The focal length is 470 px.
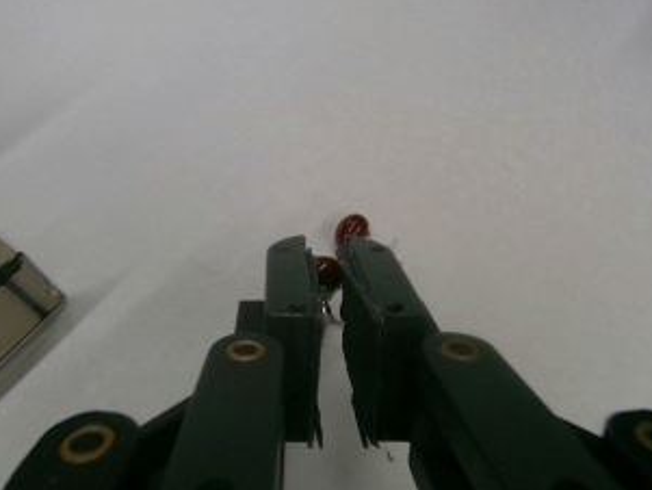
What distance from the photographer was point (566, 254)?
153 mm

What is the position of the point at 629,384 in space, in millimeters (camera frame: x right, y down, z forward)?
(83, 39, 137)

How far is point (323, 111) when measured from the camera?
0.165m

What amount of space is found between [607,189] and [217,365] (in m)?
0.154

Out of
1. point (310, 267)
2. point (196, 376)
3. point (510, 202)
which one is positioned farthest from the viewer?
point (510, 202)

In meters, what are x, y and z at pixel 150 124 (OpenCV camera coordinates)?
(-0.058, -0.040, 0.150)

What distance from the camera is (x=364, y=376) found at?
0.272ft

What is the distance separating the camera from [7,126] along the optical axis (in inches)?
5.57

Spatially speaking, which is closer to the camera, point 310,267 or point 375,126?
point 310,267

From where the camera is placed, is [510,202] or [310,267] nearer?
[310,267]

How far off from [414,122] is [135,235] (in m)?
0.102

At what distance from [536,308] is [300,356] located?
9.2 centimetres

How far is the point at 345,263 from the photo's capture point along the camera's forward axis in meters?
0.095

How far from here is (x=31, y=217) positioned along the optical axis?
12.9 cm

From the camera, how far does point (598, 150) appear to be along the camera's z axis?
176 millimetres

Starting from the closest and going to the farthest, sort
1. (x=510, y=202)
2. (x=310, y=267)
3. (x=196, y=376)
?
(x=310, y=267)
(x=196, y=376)
(x=510, y=202)

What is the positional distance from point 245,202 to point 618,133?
13.8 cm

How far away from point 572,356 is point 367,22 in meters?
0.140

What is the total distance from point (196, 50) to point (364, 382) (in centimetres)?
13.9

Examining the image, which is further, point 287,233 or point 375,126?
point 375,126

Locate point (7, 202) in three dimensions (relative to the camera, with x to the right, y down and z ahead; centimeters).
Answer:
(-9.4, -1.3, 13.0)

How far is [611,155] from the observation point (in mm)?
176

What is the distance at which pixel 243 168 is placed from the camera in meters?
0.149
